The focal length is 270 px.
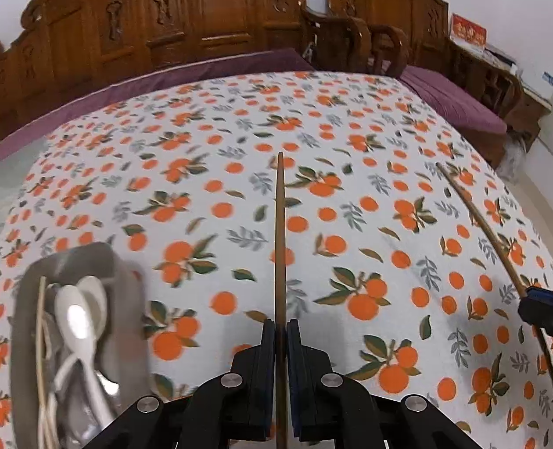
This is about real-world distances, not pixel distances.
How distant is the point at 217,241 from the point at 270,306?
0.082 metres

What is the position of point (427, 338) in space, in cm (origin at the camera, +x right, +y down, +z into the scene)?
(13.2, 9.5, 19.2)

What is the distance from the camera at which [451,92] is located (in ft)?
2.807

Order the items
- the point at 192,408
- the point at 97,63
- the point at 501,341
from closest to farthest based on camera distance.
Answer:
the point at 192,408 < the point at 501,341 < the point at 97,63

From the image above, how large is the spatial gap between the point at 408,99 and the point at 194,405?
633 millimetres

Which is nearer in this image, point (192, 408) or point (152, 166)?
point (192, 408)

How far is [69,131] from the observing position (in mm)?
430

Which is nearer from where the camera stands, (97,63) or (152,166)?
(152,166)

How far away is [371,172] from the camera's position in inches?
12.68

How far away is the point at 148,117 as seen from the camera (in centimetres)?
42.0

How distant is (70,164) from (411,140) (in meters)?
0.561

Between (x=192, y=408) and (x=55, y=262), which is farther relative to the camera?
(x=55, y=262)

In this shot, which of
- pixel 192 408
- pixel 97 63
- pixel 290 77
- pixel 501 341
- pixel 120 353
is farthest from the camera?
pixel 97 63

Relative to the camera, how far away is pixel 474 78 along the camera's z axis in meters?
0.910

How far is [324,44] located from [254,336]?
95.1 centimetres

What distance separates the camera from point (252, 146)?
0.349m

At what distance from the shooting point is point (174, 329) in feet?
0.646

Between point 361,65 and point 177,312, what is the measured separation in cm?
71.9

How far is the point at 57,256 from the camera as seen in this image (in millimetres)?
181

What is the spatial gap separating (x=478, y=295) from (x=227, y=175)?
311mm

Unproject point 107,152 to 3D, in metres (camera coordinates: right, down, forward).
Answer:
(-0.267, -0.124, 0.359)

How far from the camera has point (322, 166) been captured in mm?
325

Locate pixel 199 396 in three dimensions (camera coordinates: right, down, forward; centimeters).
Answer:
(-2.4, 5.0, 6.6)
